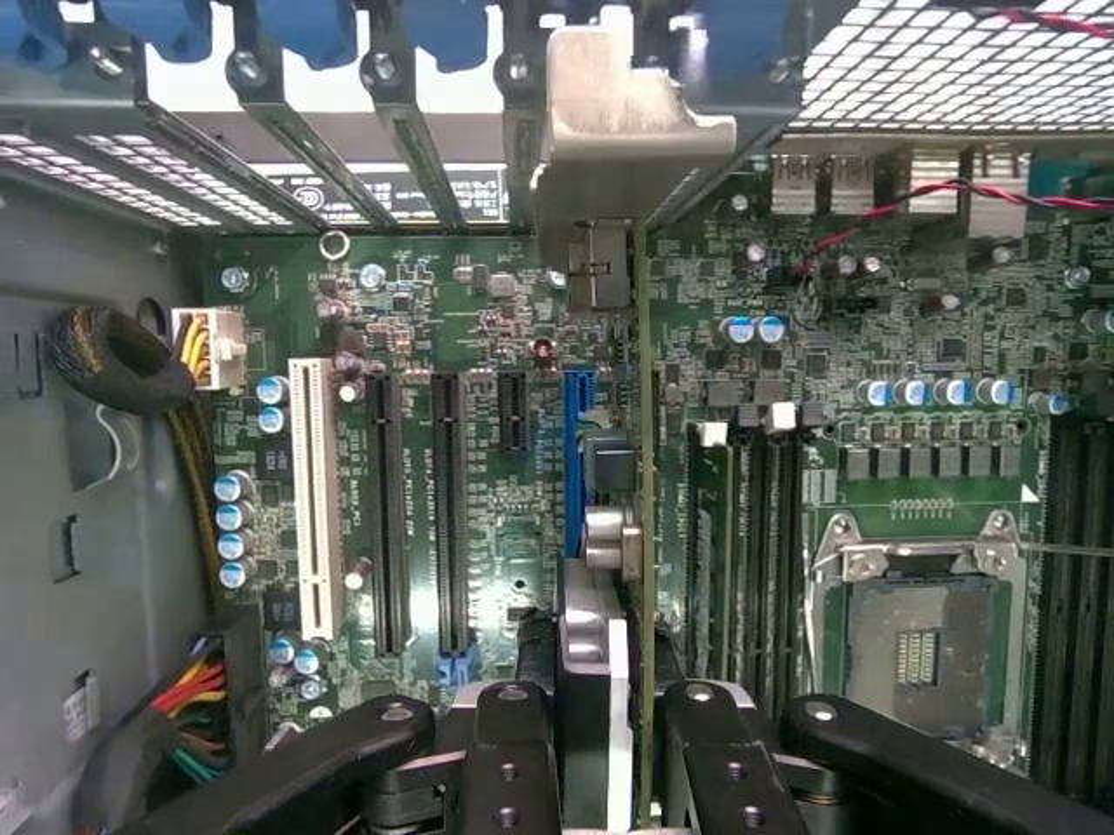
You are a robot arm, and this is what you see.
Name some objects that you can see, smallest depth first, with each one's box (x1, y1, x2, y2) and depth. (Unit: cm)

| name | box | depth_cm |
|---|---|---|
| black cable bundle | [47, 306, 223, 611] | 15.1 |
| red wire | [153, 665, 225, 711] | 19.5 |
| green motherboard | [204, 167, 1114, 769] | 22.6 |

